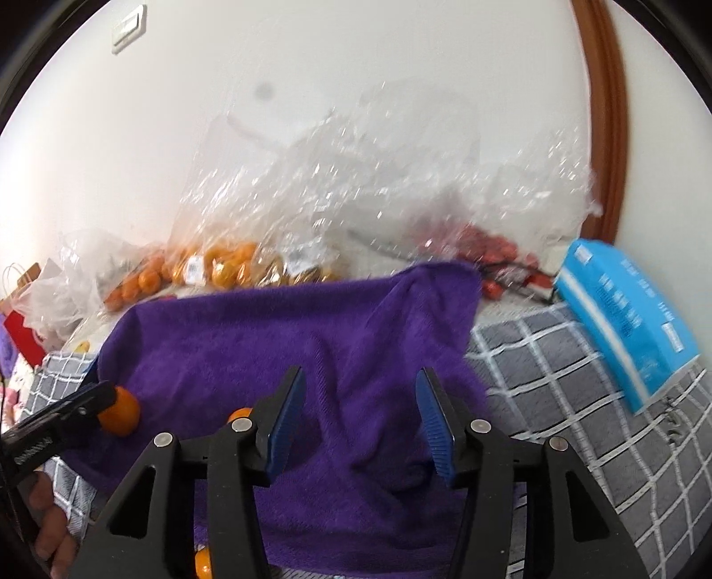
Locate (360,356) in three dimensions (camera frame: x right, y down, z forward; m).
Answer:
(0.000, 0.039, 0.196)

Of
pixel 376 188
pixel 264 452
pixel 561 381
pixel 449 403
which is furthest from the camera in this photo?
pixel 376 188

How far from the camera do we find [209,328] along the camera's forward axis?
248mm

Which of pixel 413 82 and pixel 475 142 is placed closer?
pixel 475 142

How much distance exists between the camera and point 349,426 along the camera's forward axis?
16.0 cm

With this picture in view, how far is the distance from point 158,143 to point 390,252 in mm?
415

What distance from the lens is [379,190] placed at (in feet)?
0.738

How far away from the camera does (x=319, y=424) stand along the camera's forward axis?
163mm

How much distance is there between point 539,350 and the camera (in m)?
0.182

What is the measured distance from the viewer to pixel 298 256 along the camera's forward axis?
288mm

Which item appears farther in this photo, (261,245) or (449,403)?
(261,245)

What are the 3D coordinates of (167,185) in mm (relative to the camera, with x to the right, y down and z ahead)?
(-319, -195, 339)

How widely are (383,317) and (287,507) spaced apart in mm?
149

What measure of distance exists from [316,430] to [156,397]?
0.506 feet

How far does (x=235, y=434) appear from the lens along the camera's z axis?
0.221ft

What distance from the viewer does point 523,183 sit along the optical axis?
10.99 inches

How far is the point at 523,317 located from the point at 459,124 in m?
0.167

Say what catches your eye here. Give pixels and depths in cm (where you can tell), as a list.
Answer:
- blue tissue pack [623,320]
- grey checked cloth [556,356]: 17.2 cm
